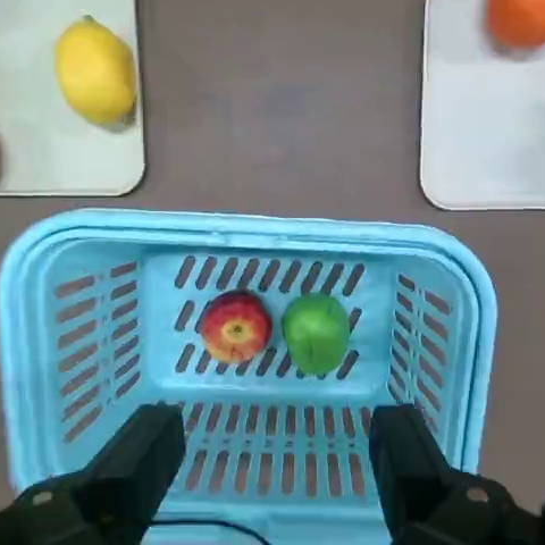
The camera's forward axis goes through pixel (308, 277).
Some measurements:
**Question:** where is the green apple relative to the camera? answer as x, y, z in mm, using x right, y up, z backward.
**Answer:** (8, -47, -393)

